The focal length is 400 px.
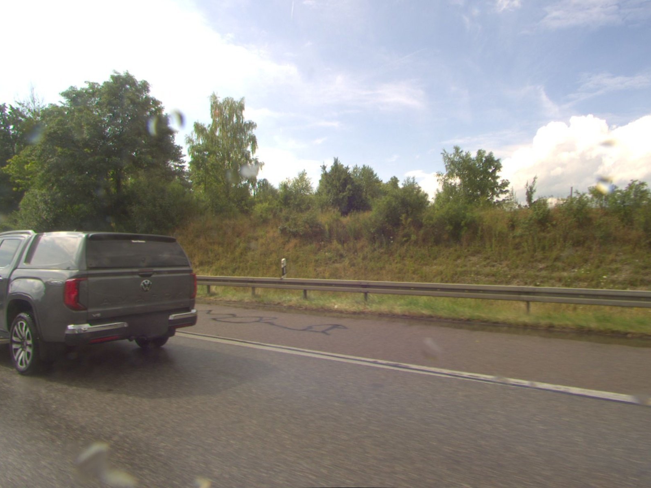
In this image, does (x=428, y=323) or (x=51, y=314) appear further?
(x=428, y=323)

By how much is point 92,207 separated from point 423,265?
2148 cm

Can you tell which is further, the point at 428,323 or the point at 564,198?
the point at 564,198

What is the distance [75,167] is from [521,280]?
2580cm

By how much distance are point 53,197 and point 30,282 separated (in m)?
25.1

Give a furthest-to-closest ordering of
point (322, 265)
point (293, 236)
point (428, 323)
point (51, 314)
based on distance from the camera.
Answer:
point (293, 236) > point (322, 265) > point (428, 323) > point (51, 314)

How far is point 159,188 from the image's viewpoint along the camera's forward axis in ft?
85.6

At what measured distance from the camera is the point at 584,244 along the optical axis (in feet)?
47.1

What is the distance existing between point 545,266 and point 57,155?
29079 mm

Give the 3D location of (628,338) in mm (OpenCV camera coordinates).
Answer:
(5375, 1607, 6762)

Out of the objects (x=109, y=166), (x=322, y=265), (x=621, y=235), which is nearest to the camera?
(x=621, y=235)

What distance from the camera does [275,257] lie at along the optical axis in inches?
811

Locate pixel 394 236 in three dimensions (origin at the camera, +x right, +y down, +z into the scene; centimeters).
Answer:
(328, -36, 1880)

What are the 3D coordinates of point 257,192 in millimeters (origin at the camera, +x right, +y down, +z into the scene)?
(-8620, -6309, 51790)

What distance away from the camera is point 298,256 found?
20.2 metres

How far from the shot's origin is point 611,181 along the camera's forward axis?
52.1 ft

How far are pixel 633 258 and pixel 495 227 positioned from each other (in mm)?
4792

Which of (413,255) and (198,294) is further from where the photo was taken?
(413,255)

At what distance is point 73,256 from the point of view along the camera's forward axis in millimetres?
4994

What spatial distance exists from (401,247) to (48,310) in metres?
14.5

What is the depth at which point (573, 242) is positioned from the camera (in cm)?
1453

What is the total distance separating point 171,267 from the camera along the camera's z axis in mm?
5630

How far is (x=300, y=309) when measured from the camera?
10994 mm
